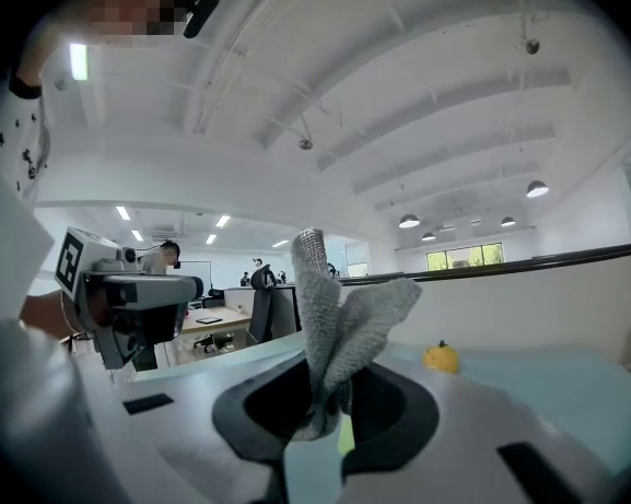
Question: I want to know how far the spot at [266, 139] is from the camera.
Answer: Roughly 2.633 m.

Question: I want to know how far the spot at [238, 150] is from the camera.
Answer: Roughly 2.473 m.

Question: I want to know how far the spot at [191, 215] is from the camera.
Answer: Roughly 4.268 m.

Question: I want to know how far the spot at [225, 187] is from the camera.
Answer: Roughly 2.345 m.

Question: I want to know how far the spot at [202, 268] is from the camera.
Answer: Roughly 3.485 m.

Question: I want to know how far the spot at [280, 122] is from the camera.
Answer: Roughly 1.930 m.

